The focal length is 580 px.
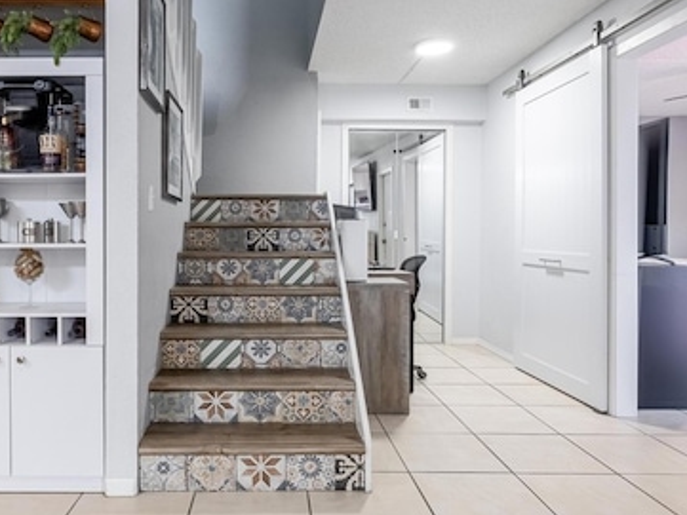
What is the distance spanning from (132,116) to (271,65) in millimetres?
3098

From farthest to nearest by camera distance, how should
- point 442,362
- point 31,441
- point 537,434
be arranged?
point 442,362 → point 537,434 → point 31,441

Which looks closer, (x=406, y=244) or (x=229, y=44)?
(x=229, y=44)

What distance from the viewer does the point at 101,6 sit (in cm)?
232

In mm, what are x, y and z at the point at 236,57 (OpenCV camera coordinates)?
(-975, -1812, 5116)

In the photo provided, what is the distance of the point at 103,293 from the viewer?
228cm

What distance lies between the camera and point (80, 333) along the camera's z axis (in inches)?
94.5

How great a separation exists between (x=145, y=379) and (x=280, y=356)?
0.72m

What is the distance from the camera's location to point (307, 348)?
9.79 ft

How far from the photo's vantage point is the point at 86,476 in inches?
90.0

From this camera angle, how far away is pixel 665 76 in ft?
17.7

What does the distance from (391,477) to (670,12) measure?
8.70ft

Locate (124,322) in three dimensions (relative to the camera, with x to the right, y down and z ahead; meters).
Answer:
(-0.90, 0.26, 2.29)

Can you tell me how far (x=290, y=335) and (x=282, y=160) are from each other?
8.63 ft

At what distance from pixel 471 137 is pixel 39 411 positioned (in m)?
4.56

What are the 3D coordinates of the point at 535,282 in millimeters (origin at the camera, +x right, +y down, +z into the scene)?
(1354, 169, 4465)

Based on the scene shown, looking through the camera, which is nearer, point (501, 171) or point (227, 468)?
point (227, 468)

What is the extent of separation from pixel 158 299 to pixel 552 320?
2725mm

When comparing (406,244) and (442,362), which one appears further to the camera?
(406,244)

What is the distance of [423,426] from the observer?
11.0ft

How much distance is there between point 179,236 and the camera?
3.57 m

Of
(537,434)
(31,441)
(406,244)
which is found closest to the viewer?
(31,441)

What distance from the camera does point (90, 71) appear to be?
2.22 metres
